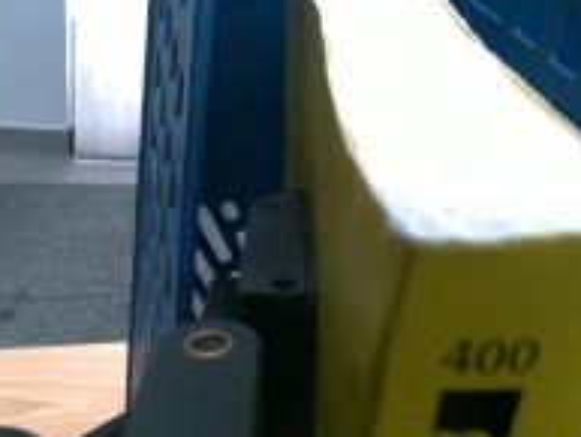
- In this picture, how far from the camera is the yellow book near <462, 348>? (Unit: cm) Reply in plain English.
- The yellow book near <462, 348> appears at a camera distance of 5 centimeters.
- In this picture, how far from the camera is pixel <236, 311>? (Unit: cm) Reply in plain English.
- Pixel <236, 311> appears at a camera distance of 9 centimeters.
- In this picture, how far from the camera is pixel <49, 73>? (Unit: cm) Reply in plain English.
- Pixel <49, 73> appears at a camera distance of 148 centimeters.
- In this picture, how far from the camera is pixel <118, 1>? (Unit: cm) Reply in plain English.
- Pixel <118, 1> appears at a camera distance of 160 centimeters.
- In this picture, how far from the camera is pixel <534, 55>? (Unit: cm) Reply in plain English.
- Pixel <534, 55> appears at a camera distance of 15 centimeters.
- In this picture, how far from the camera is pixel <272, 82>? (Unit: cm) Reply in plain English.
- Pixel <272, 82> appears at a camera distance of 20 centimeters.
